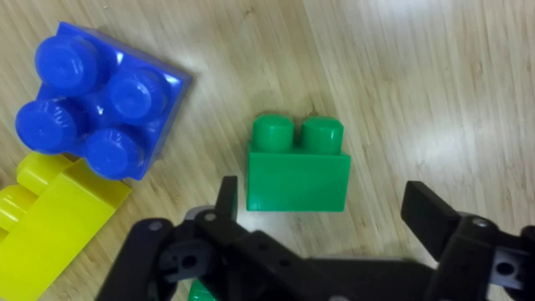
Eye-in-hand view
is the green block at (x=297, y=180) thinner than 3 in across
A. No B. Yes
B.

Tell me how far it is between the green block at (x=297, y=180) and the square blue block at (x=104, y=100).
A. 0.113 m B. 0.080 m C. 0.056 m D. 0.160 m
A.

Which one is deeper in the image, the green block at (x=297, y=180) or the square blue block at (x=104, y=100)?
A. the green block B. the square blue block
A.

